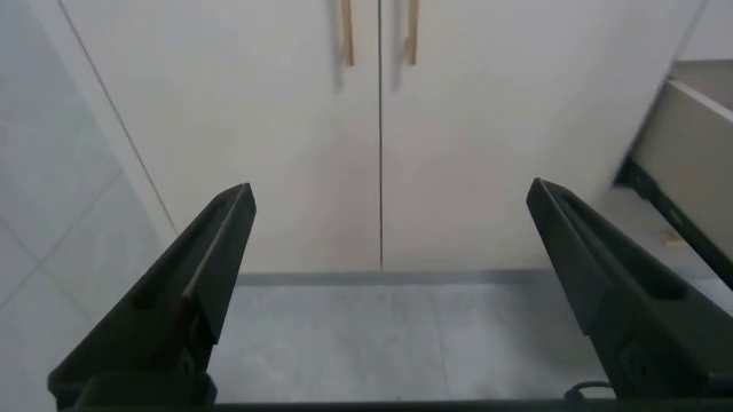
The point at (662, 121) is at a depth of 21.2 inches.
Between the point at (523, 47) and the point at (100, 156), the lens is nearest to the point at (523, 47).
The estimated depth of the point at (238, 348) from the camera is 30.9 inches.
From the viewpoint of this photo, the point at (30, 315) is 17.6 inches away.
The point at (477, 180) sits 25.0 inches from the camera.
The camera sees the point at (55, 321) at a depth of 19.0 inches.
